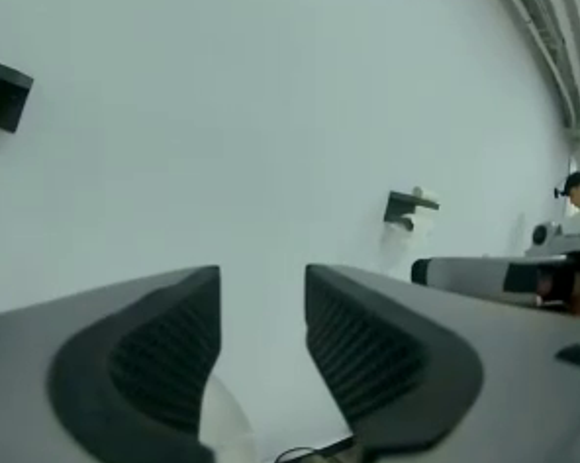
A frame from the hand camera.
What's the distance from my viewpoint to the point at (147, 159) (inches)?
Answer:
About 19.7 in.
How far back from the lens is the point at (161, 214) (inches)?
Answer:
About 21.6 in.
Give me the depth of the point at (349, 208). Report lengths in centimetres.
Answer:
About 83.5 cm.
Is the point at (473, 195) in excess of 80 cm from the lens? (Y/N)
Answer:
Y.
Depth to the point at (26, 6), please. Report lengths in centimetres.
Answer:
About 28.3 cm.
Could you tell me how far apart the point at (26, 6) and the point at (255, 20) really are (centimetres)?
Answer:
About 46.0 cm.
